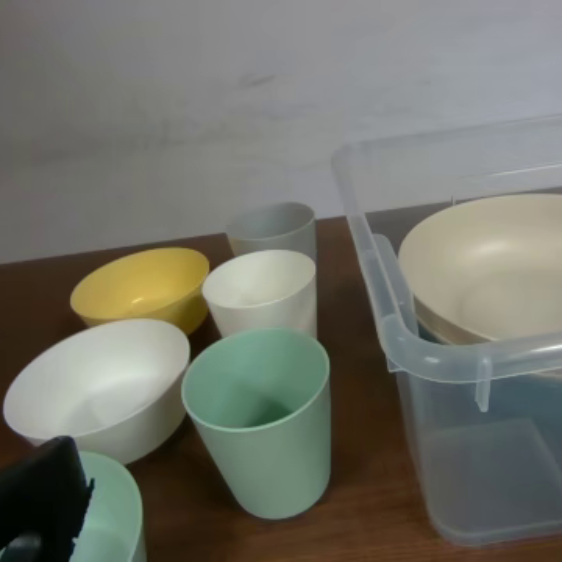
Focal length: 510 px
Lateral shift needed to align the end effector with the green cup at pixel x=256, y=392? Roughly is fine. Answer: 0.04 m to the left
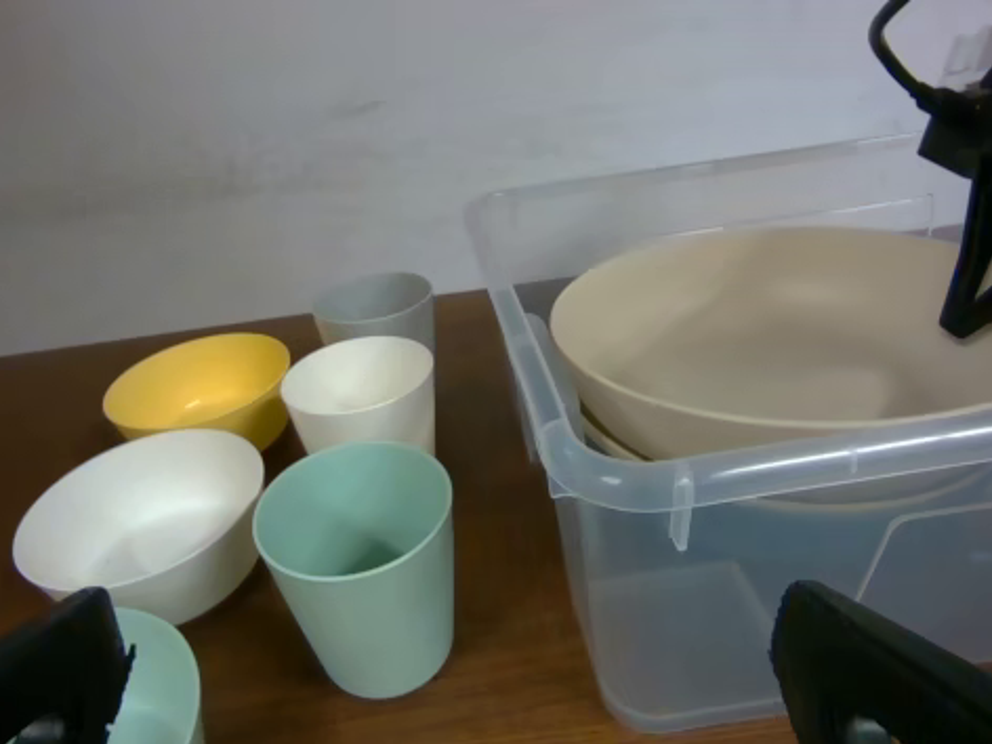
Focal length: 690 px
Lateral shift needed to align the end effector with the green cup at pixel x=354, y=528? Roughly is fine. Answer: 0.04 m to the left
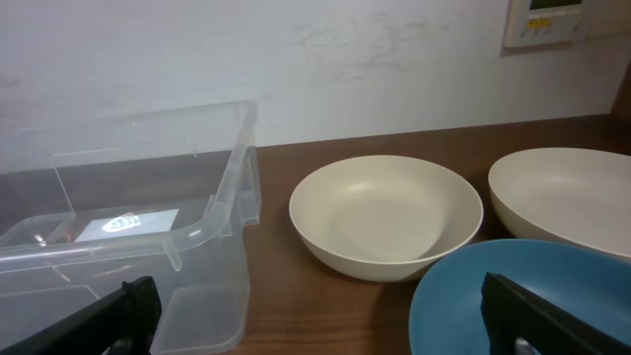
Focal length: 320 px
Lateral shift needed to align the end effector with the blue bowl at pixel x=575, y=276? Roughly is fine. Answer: 0.21 m to the right
